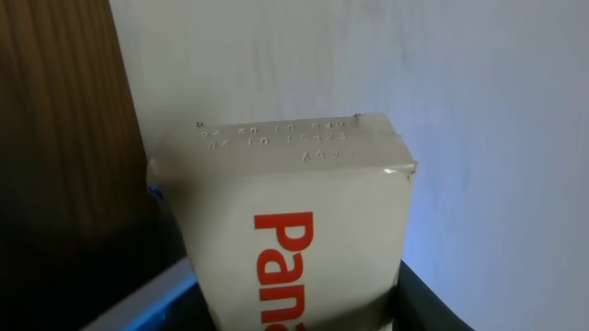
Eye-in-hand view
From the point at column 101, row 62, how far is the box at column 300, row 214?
Just about 17.0 centimetres.
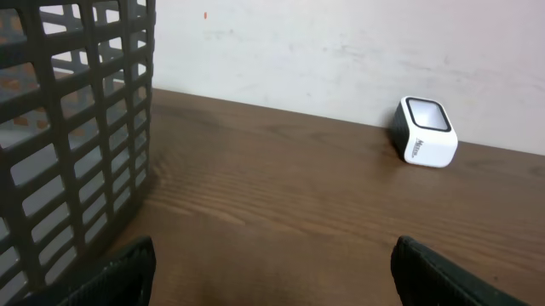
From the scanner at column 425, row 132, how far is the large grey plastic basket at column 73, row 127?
Just about 48.2 centimetres.
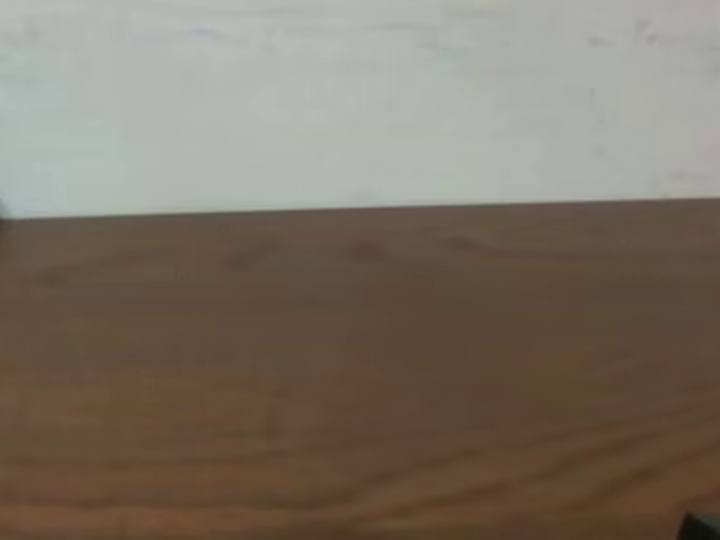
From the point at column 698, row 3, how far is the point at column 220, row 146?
Just about 37.8 centimetres.
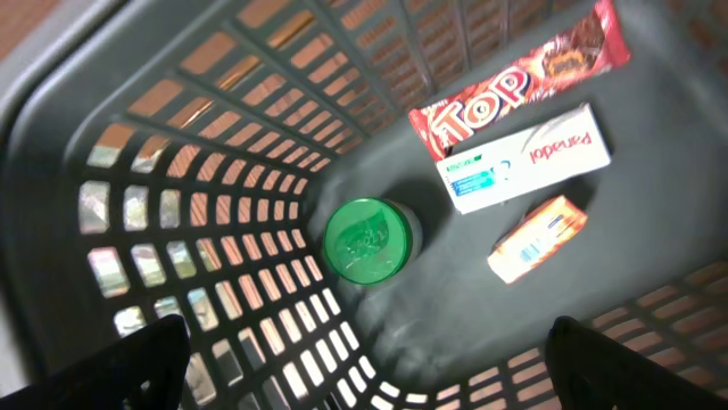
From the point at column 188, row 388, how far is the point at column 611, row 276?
Just about 31.4 centimetres.
